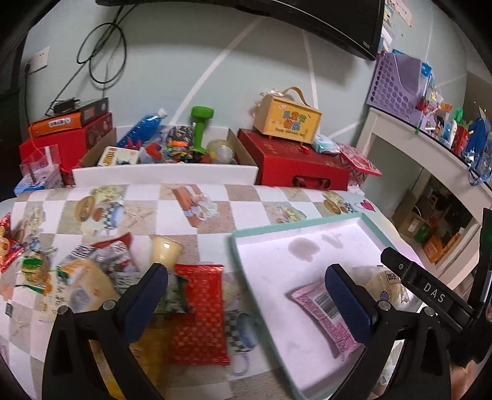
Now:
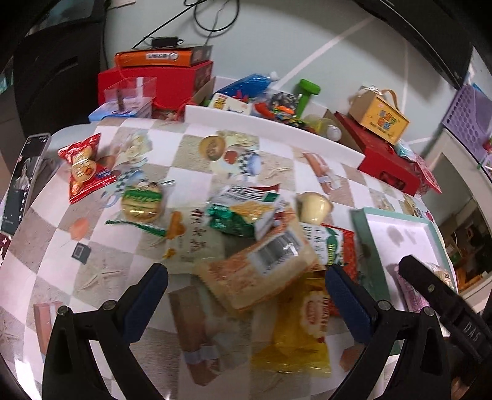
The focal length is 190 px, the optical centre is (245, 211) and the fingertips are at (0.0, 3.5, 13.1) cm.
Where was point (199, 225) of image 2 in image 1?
[60, 284]
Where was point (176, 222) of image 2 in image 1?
[47, 283]
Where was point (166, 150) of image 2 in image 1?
[53, 219]
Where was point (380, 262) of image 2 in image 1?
[253, 294]
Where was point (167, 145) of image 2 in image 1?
[54, 214]
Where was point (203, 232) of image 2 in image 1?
[62, 289]
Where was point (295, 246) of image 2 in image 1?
[83, 300]
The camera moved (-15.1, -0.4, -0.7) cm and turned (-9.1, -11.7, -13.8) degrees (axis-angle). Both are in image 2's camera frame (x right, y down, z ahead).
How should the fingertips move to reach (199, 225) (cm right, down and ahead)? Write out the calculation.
Same point in image 1: (60, 284)
Lens distortion: too large to triangulate
Estimated depth ≈ 18.4 cm
Right of the camera ≈ -4.6 cm
Down from the camera ≈ 1.4 cm
From the fingertips = (right, down, depth) - fingertips = (-4.6, 1.4, 18.4) - (0.0, 3.5, 13.1) = (-4.6, -2.1, 5.3) cm
Is that point where the fingertips would close? no
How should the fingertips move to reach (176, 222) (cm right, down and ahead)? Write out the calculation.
Same point in image 1: (47, 283)
Lens distortion: too large to triangulate
Estimated depth ≈ 17.8 cm
Right of the camera ≈ -6.8 cm
Down from the camera ≈ 1.1 cm
From the fingertips = (right, down, depth) - fingertips = (-6.8, 1.1, 17.8) - (0.0, 3.5, 13.1) = (-6.8, -2.4, 4.7) cm
Is that point where the fingertips would close? no
